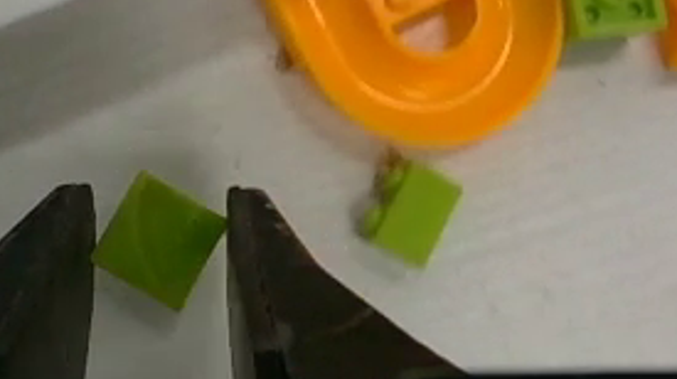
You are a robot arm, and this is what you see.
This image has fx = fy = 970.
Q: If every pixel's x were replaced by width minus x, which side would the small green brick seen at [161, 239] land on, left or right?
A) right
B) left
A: A
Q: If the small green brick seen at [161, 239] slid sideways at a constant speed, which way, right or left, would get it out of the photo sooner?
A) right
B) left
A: B
